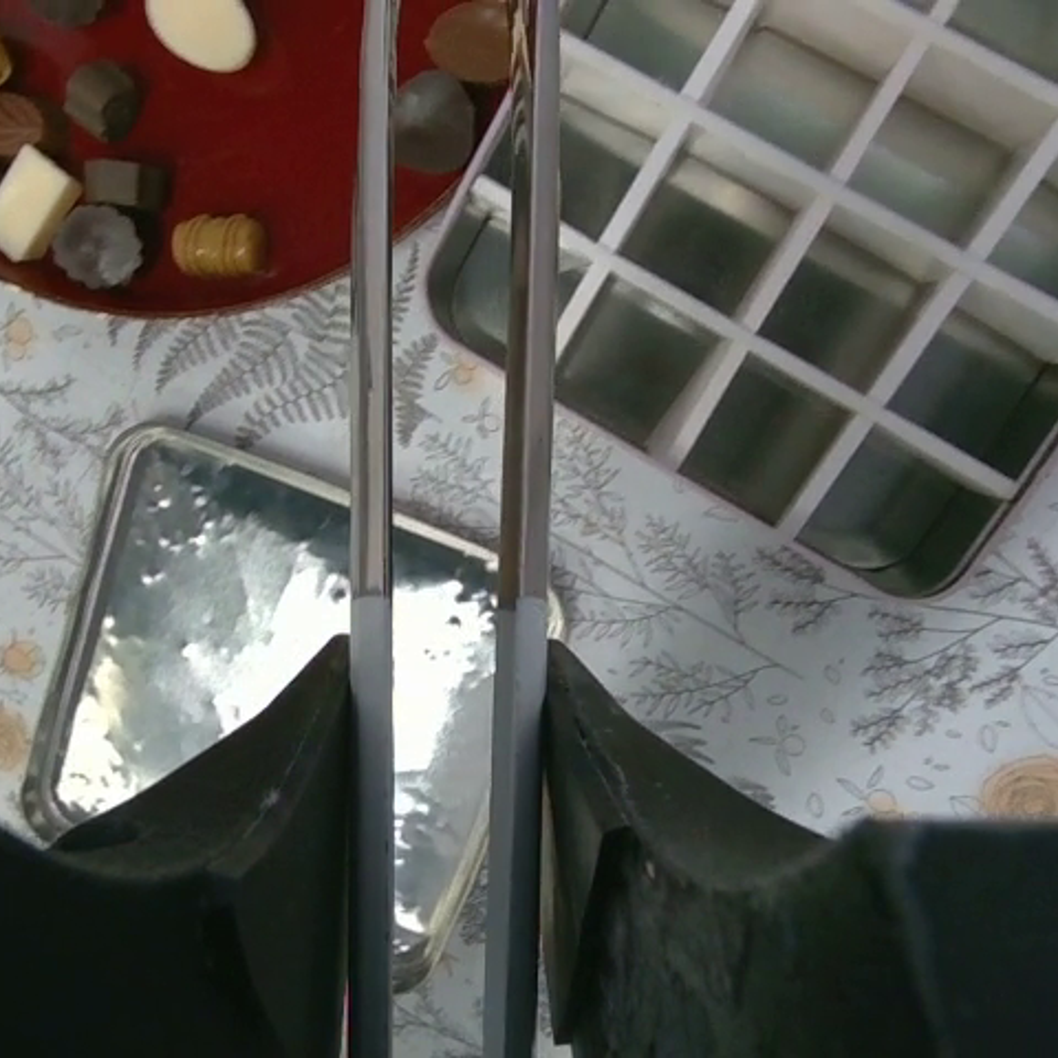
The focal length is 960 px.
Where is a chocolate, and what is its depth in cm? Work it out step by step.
Position in the image: (104, 89)
Edge pixels: (86, 131), (118, 66)
Size in pixels = √((118 - 86)² + (131 - 66)²) = 72 px
True size ≈ 2.5 cm
Depth = focal length · true size / size in pixels = 960 · 2.5 / 72 = 33.3 cm
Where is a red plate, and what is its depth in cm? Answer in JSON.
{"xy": [247, 131], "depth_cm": 33.5}
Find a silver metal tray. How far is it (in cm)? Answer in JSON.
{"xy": [214, 578], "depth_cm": 36.8}
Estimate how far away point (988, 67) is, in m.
0.25
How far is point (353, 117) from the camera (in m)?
0.34
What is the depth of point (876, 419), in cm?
26.9
